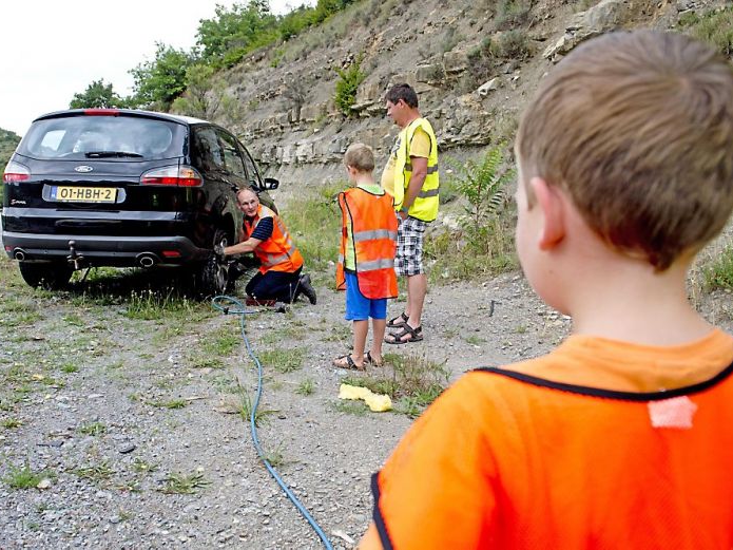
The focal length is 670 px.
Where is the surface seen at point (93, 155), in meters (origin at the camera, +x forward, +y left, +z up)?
(6.40, 2.61, 1.14)

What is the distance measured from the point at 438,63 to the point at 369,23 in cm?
1010

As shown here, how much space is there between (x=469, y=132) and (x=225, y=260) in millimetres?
7967

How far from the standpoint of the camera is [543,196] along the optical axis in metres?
0.95

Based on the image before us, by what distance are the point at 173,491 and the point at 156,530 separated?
31 cm

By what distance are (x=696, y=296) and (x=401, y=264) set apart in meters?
2.52

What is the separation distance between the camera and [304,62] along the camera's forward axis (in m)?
29.0

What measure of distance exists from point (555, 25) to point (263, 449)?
44.4 ft

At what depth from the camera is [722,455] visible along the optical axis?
2.99 ft

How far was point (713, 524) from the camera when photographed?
0.91 m

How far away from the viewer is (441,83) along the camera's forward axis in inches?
635

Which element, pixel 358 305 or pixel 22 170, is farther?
pixel 22 170

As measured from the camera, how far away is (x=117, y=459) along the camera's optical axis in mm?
3407

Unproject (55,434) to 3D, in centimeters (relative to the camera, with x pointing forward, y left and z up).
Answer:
(370, 171, -88)

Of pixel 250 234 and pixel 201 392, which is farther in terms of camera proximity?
pixel 250 234

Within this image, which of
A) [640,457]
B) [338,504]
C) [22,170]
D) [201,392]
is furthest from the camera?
[22,170]

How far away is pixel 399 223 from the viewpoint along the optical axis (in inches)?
236

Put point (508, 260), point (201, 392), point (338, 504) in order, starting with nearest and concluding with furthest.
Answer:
point (338, 504) < point (201, 392) < point (508, 260)

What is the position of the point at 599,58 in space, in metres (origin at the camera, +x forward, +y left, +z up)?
(0.93, -0.32, 0.30)

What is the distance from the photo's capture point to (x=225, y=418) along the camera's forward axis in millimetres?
3988

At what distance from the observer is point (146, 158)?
638 cm

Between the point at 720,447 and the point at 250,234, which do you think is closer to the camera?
the point at 720,447

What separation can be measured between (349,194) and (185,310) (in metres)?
2.66
